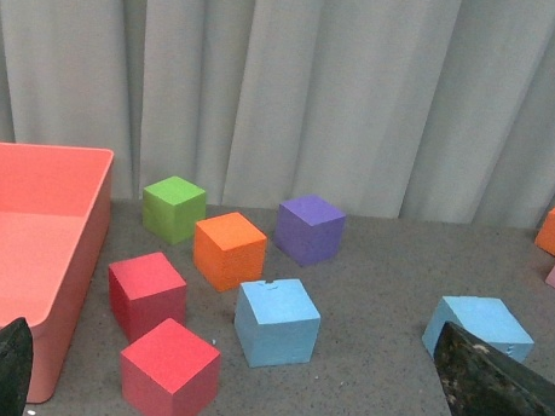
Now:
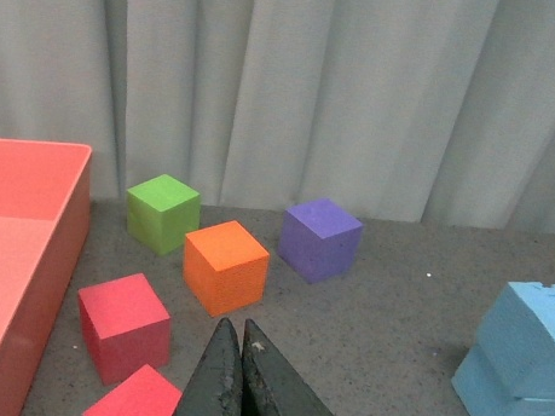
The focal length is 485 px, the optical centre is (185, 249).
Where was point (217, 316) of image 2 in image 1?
[223, 291]
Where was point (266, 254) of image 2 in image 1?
[265, 238]
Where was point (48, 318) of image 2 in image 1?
[82, 291]
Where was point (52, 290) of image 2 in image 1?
[86, 267]
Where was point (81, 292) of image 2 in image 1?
[112, 265]
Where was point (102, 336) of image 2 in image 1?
[131, 298]
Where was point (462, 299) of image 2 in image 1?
[432, 278]
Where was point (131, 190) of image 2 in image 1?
[147, 188]
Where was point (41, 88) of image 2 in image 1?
[68, 102]
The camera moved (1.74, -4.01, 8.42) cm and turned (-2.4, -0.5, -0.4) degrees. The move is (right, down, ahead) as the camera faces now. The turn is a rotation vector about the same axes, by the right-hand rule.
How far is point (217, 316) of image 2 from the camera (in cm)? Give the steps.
In image 1: (223, 291)
Lens distortion: small
Corrected for the turn = (223, 291) rotated by (2.4, 0.5, 0.4) degrees = (227, 271)
Disparity in y = 271 - 316 = -45 px
Pixels from centre = 271 - 249 = 22 px
Depth = (focal length * move down - pixels from centre * move ahead) / disparity = (485 * (-4.01) - 22 * 8.42) / (-45) = (-1944.85 - 185.24) / (-45) = -2130.09 / (-45) = 47.3 cm
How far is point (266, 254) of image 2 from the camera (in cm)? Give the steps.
In image 1: (265, 238)
Lens distortion: small
Corrected for the turn = (265, 238) rotated by (2.4, 0.5, 0.4) degrees = (270, 218)
Disparity in y = 218 - 254 = -36 px
Pixels from centre = 218 - 249 = -31 px
Depth = (focal length * move down - pixels from centre * move ahead) / disparity = (485 * (-4.01) - (-31) * 8.42) / (-36) = (-1944.85 - (-261.02)) / (-36) = -1683.83 / (-36) = 46.8 cm
